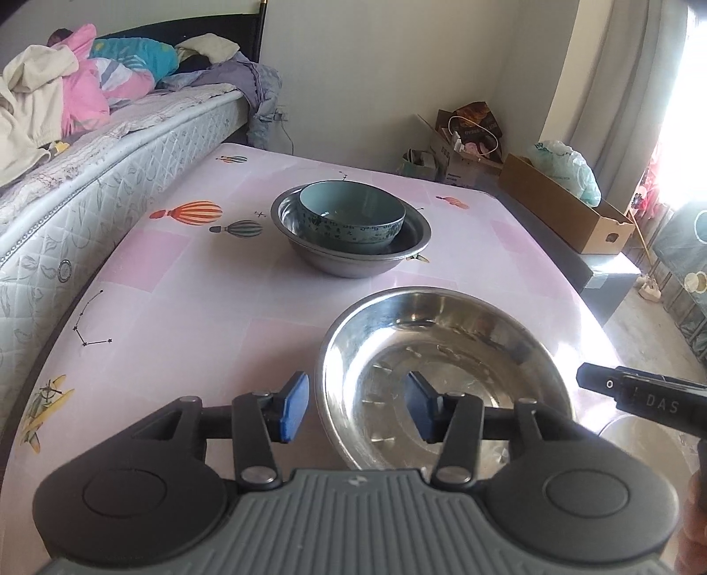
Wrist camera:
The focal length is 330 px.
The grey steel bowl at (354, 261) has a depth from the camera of two hundred ninety millimetres.
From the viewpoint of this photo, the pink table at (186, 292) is two hundred seventy-six millimetres away.
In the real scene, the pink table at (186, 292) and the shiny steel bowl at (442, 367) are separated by two hundred thirty-six millimetres, point to point.
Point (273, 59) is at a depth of one thousand three hundred ninety-six millimetres.
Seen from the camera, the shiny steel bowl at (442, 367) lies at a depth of two hundred sixty-two millimetres.
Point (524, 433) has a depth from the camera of seventy-four millimetres.
